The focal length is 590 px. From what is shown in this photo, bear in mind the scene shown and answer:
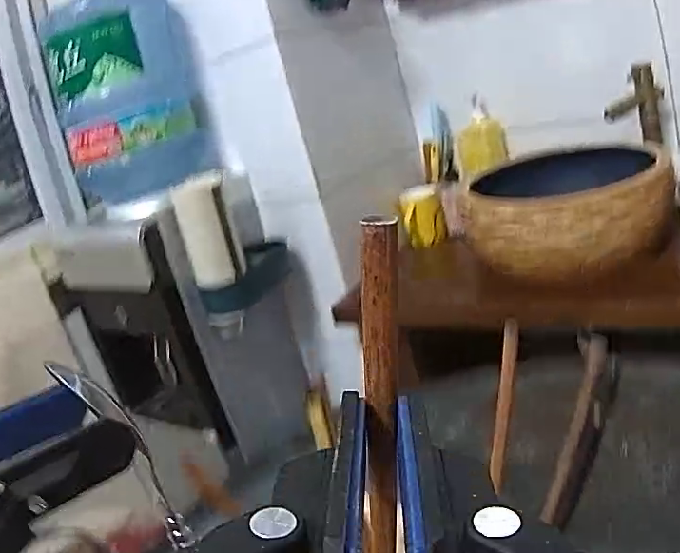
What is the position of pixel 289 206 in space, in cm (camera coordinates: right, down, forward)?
(-9.6, -13.3, 110.4)

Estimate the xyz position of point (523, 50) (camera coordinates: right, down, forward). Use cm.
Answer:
(38.2, -47.4, 112.5)

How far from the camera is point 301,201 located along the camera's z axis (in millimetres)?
1086

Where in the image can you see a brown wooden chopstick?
(378, 365)

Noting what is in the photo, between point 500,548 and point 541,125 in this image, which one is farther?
point 541,125

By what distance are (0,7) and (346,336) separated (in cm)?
103.5

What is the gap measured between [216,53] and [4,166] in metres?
0.53

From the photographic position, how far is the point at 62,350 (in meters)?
1.14

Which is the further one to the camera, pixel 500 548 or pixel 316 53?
pixel 316 53

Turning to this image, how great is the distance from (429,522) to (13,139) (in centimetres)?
131.0

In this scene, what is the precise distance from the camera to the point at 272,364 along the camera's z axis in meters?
1.19

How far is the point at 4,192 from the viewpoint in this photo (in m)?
1.11

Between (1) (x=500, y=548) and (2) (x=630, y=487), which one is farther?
(2) (x=630, y=487)

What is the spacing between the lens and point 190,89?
1.08 metres

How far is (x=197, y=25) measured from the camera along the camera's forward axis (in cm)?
104.0

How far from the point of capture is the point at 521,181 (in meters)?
1.09

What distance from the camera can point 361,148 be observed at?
1.17 m

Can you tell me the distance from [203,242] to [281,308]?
0.31 metres
